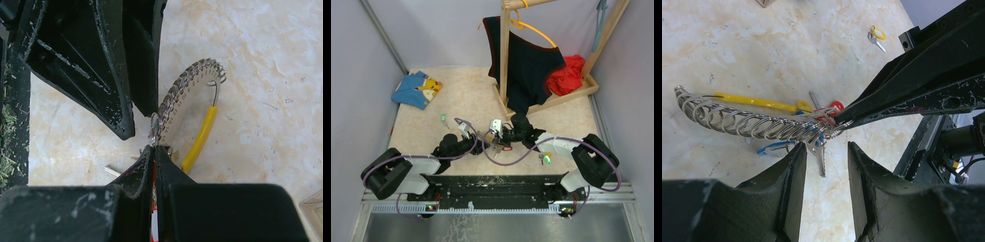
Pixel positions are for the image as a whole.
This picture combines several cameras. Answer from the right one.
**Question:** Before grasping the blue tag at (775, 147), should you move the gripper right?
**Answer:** no

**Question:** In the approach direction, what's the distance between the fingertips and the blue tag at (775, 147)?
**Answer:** Approx. 2.4 cm.

